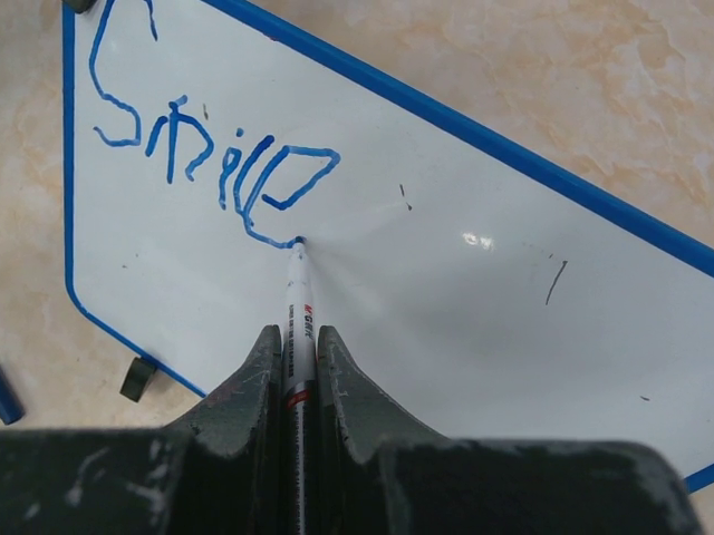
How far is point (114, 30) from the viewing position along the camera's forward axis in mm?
177

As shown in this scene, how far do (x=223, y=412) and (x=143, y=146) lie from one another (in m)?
0.164

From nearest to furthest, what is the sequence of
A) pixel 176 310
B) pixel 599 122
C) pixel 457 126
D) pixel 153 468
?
1. pixel 153 468
2. pixel 457 126
3. pixel 176 310
4. pixel 599 122

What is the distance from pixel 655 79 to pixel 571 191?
277 mm

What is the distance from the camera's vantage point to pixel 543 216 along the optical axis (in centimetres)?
16.3

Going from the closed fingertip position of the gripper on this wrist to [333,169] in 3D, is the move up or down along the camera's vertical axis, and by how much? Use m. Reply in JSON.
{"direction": "up", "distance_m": 0.058}

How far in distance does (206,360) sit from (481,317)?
6.19 inches

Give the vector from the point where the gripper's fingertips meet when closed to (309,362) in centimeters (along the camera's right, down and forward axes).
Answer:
(0.5, 0.0, -4.0)

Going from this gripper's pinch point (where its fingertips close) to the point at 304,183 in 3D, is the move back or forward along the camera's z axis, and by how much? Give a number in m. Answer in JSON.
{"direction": "forward", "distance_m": 0.040}

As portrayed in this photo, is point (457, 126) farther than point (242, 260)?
No

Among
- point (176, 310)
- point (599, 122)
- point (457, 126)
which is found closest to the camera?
point (457, 126)

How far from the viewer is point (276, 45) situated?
16.1cm

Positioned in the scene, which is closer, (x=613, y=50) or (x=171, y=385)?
(x=171, y=385)

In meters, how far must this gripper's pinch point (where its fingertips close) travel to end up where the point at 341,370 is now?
0.049

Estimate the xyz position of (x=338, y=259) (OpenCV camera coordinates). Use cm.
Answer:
(-0.8, -0.3, 20.1)

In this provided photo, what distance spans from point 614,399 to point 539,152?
0.688 feet

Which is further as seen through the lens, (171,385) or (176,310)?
(171,385)

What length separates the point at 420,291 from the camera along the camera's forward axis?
195 millimetres

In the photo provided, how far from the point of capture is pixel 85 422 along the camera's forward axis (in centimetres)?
29.6

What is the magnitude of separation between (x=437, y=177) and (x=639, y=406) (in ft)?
0.374

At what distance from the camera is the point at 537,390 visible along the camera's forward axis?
19.8 cm

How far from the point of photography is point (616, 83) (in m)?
0.361

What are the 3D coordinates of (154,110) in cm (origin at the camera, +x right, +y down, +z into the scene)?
(-8.3, -6.5, 19.2)

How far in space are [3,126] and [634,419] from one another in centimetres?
41.7

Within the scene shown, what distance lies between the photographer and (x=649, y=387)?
0.591 ft

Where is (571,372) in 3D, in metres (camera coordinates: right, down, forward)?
(0.081, 0.040, 0.189)

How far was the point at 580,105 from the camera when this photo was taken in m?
0.356
